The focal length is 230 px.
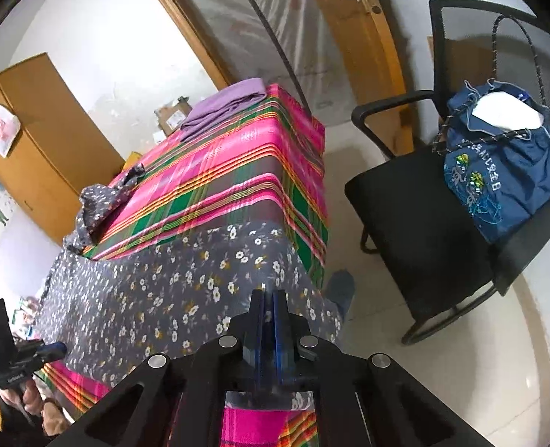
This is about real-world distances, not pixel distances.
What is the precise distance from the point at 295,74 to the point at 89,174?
5.252 feet

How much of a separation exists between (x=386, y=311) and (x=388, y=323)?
43 mm

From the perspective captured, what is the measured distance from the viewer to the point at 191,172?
1.055 feet

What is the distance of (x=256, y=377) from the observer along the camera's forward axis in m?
0.060

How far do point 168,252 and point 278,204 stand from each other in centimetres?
11.3

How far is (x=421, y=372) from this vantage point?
1.664 feet

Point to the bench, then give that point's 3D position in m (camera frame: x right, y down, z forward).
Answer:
(235, 159), at (-0.050, -0.081, 0.281)

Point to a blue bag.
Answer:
[502,181]

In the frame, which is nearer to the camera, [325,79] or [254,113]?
[254,113]

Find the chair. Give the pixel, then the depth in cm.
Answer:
(439, 219), 39.8 cm

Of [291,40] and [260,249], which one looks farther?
[291,40]

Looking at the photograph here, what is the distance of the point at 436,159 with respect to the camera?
500 mm

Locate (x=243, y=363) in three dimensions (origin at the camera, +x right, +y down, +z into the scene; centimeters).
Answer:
(-1.0, 4.7, 6.6)

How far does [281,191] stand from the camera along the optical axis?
0.733 feet

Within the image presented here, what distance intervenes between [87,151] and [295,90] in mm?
1579

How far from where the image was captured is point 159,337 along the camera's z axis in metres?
0.139

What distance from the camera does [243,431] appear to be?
0.280ft

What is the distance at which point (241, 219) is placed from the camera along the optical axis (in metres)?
0.195

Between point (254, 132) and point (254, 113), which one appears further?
point (254, 113)

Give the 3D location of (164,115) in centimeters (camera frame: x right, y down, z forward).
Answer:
(-69.2, -69.2, 121.2)
